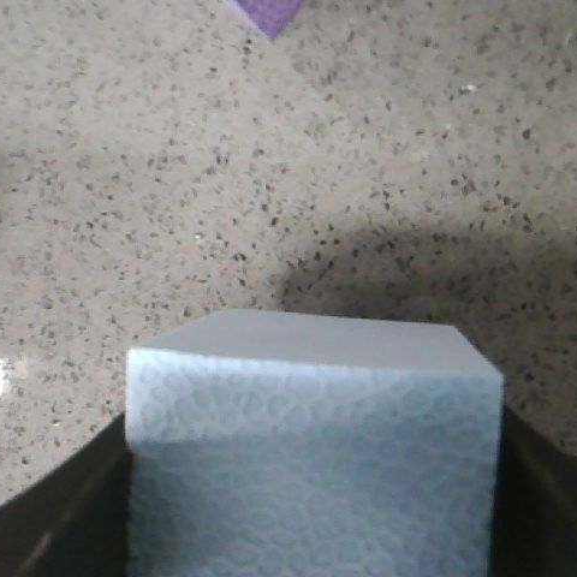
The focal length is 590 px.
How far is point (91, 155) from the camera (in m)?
0.189
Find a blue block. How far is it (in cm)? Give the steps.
Location: (305, 445)
Endpoints: (129, 443), (497, 443)
Size in the image = 497 - 129 = 368 px
Actual size ~ 5.7 cm
Distance from the camera = focal length * actual size / size in the image = 590 * 5.7 / 368 = 9.1 cm
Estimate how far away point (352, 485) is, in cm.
9.3
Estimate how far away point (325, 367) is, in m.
0.092
